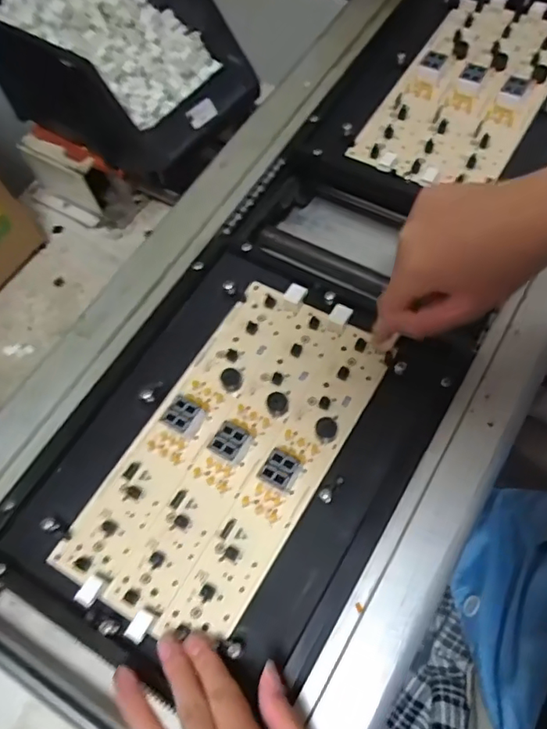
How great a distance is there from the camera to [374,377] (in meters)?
0.402

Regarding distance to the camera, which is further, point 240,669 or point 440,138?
point 440,138

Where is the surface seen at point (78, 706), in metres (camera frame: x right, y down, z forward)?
(-0.142, 0.250, 0.380)

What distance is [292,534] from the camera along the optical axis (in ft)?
1.155

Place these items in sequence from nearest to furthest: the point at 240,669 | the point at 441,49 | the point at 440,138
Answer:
the point at 240,669
the point at 440,138
the point at 441,49

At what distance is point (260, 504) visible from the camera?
0.364m

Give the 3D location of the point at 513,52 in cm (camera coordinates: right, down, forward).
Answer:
(24.2, -31.2, 55.6)

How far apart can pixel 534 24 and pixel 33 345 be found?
0.615 m

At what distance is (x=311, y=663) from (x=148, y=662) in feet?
0.325

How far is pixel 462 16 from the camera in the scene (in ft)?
1.928

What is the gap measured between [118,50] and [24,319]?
0.285 m

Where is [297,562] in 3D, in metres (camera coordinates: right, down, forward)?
(0.016, 0.130, 0.342)

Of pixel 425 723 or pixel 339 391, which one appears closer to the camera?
pixel 339 391

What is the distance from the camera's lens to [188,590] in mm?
342

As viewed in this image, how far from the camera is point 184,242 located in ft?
1.503

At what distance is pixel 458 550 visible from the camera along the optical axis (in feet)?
1.085

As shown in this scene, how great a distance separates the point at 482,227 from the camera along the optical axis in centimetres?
31.2

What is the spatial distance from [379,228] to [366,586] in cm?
40.1

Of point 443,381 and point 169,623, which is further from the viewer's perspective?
point 443,381

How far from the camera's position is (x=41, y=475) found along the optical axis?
0.386m

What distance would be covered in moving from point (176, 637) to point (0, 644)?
18.1cm

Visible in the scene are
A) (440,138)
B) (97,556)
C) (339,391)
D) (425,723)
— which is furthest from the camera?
(440,138)

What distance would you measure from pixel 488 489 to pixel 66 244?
1.724ft
